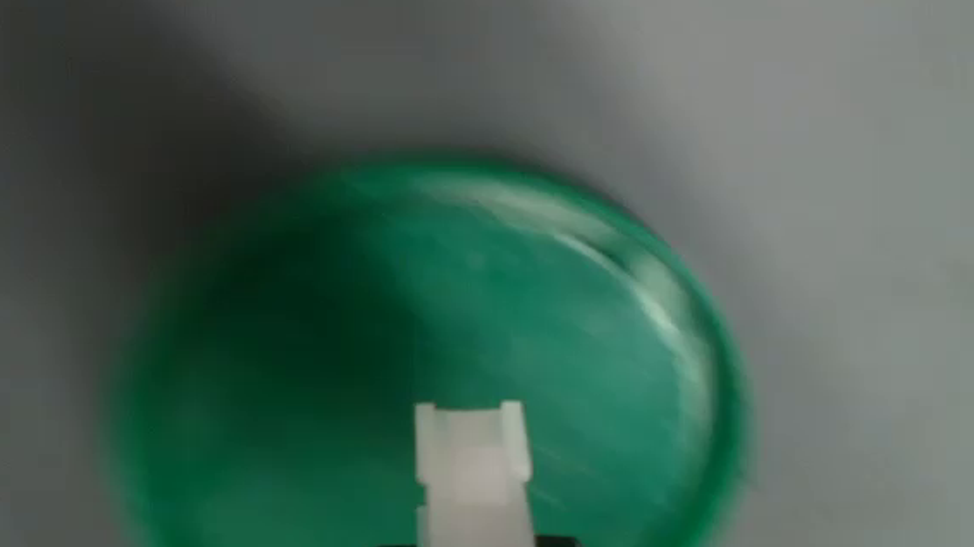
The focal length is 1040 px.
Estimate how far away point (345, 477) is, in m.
0.148
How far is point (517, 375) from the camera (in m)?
0.139
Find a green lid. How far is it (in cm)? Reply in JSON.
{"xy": [288, 405], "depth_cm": 14.2}
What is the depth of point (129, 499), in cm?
15.0
